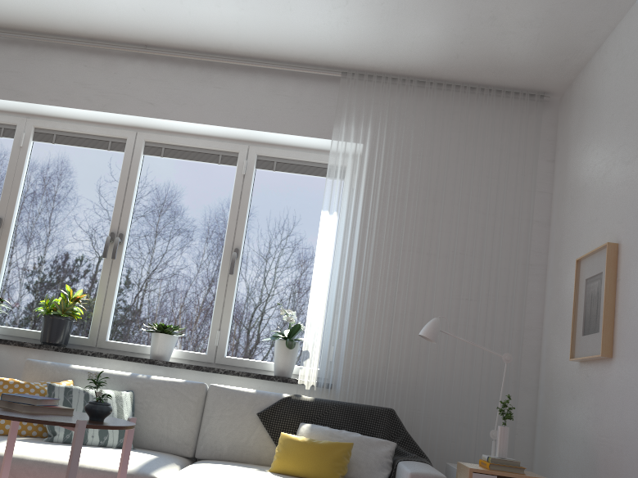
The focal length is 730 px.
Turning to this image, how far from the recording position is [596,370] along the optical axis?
11.1ft

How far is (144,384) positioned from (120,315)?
0.81 m

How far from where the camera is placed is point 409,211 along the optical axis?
4.45 meters

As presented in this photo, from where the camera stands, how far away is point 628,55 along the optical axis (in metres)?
3.53

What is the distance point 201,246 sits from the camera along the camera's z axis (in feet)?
15.6

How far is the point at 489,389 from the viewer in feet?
13.8

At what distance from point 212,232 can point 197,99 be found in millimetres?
866

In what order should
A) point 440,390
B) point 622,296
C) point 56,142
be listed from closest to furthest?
point 622,296 → point 440,390 → point 56,142

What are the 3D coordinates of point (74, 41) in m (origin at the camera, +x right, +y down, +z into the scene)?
(-1.58, -1.28, 4.70)

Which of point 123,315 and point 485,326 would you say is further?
point 123,315

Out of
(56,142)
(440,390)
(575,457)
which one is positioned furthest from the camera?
(56,142)

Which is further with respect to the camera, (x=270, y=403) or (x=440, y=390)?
(x=440, y=390)

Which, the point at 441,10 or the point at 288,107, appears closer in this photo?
the point at 441,10

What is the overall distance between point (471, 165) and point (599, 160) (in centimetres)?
89

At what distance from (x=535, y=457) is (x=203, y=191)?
263 centimetres

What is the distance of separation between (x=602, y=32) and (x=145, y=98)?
9.02 ft

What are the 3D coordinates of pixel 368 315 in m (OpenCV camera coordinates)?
(0.29, 0.46, 4.31)

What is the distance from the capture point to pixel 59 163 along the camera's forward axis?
16.0ft

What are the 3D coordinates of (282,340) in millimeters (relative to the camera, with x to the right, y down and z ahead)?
(-219, 619, 4396)

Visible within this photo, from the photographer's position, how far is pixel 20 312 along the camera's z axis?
4663 mm

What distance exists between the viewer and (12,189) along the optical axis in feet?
15.7

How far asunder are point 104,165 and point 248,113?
1.06 meters

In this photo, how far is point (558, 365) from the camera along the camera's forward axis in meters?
3.97
